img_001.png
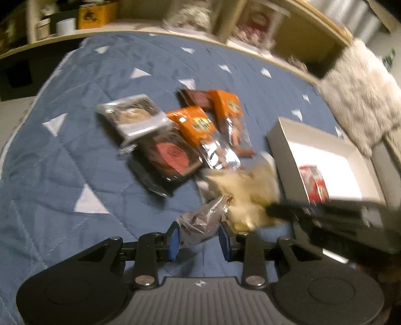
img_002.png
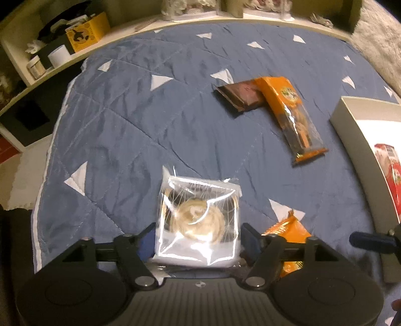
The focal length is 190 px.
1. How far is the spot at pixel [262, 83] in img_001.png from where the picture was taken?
It's about 0.446 m away.
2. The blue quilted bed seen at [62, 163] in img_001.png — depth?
Roughly 0.190 m.
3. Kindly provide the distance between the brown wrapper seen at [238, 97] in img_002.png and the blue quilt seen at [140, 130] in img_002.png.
0.137 m
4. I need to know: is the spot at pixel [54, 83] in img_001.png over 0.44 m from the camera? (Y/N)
N
